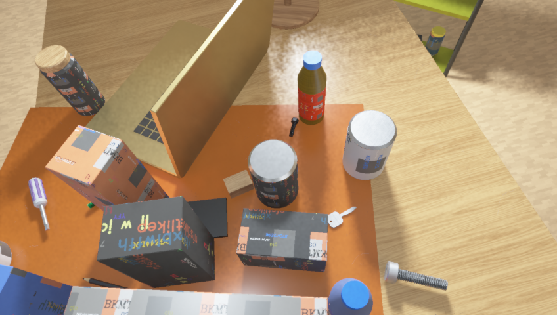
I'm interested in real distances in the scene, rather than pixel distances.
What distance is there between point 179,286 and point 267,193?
0.198m

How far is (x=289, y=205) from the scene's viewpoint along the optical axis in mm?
613

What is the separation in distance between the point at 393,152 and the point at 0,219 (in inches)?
28.09

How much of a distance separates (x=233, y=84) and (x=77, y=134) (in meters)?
0.294

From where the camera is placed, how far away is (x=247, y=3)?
0.567 meters

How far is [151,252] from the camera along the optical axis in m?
0.407

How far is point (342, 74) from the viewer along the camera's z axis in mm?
751

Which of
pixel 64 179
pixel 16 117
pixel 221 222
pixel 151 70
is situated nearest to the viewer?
pixel 64 179

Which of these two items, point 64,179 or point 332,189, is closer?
point 64,179

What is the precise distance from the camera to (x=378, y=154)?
1.794 ft

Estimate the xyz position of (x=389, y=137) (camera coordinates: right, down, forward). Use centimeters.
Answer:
(16.7, -3.0, 53.8)

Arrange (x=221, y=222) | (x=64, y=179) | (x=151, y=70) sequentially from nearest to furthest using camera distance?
(x=64, y=179), (x=221, y=222), (x=151, y=70)

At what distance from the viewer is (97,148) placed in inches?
18.18

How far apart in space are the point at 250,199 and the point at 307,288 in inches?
6.92

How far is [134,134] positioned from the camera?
694 mm

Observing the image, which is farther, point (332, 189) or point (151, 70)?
point (151, 70)

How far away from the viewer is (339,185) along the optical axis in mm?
625

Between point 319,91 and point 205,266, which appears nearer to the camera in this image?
point 205,266

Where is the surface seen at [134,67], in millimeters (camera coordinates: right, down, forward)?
(-323, -201, 802)

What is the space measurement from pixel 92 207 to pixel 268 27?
0.477 metres

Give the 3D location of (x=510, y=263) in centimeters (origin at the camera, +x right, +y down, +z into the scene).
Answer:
(35.1, 16.0, 54.2)

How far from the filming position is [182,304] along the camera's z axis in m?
0.260

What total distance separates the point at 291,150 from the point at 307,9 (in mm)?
454
